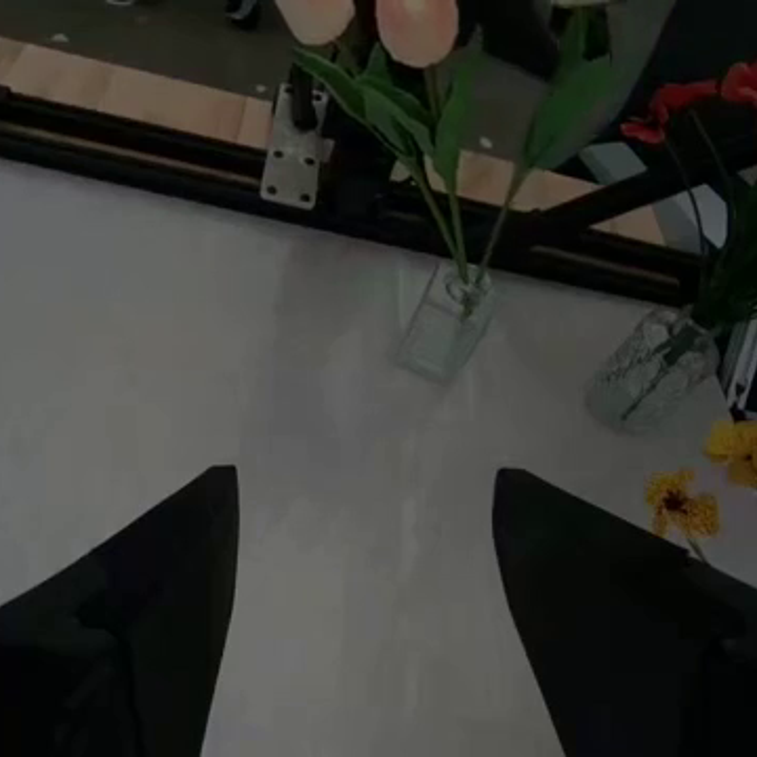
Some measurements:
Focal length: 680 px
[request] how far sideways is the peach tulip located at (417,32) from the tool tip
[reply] 33 mm right.
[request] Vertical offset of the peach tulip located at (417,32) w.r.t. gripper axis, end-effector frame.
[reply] 97 mm up.
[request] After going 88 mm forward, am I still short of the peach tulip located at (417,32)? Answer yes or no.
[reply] Yes.
